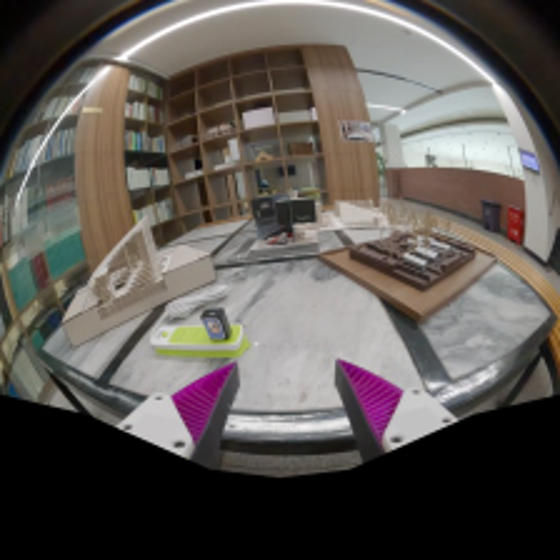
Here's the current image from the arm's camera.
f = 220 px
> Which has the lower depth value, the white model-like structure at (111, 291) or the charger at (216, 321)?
charger
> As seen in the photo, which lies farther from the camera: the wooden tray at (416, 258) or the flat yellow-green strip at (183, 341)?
wooden tray
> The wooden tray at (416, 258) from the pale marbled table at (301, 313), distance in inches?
14
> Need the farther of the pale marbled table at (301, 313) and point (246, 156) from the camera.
point (246, 156)
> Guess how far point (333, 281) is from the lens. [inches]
22
